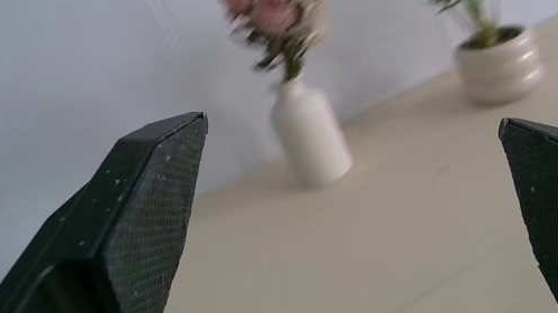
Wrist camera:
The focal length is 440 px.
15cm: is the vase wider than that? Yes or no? no
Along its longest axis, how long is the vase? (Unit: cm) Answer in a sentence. From one end to the other, the vase is roughly 14.9cm.
